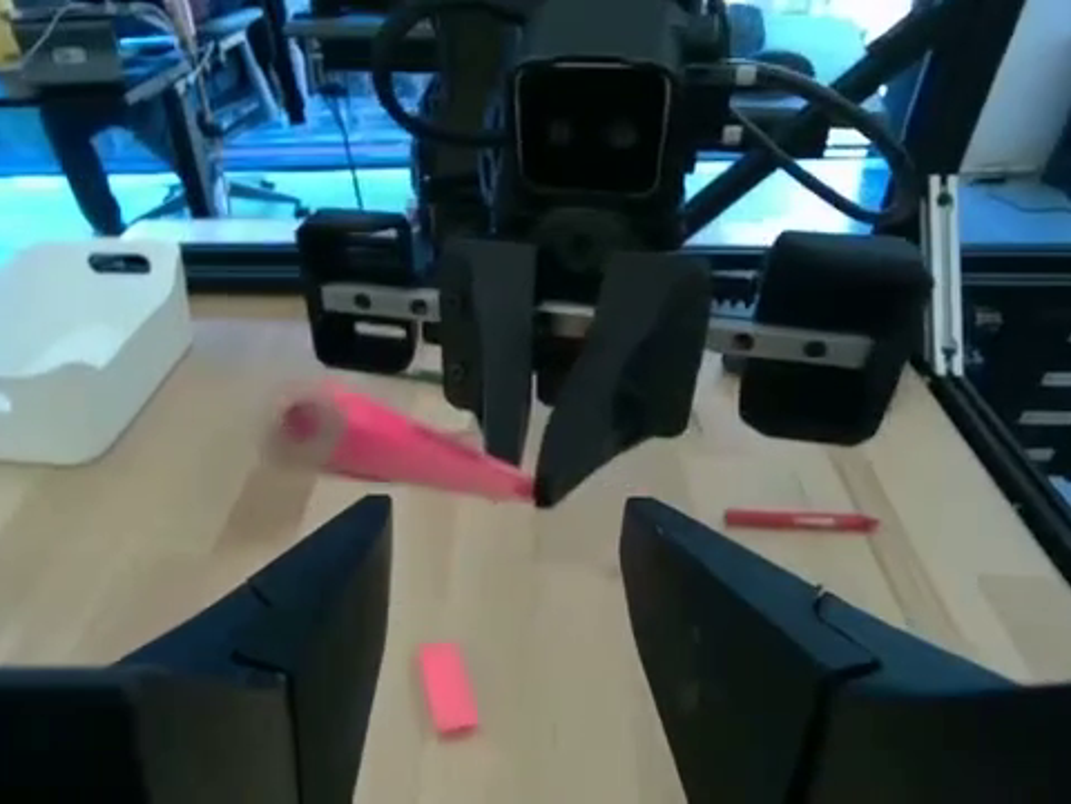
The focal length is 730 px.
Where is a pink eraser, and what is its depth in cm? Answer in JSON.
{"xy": [442, 684], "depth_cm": 34.3}
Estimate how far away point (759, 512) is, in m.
0.426
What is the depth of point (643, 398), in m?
0.210
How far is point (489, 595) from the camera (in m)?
0.391
